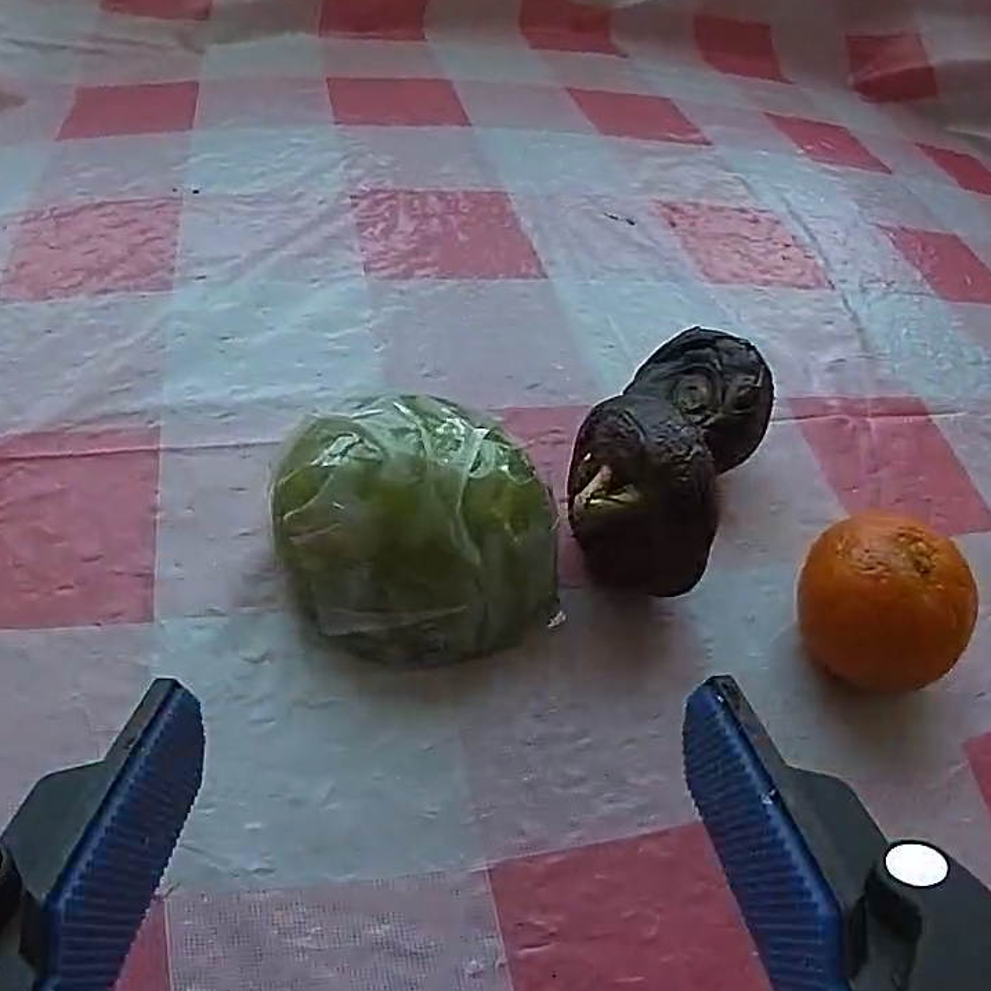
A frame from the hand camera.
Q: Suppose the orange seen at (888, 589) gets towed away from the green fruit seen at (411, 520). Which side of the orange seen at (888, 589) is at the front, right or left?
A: right
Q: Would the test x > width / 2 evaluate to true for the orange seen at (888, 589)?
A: yes
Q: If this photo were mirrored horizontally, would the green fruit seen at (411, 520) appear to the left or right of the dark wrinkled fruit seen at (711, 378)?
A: right
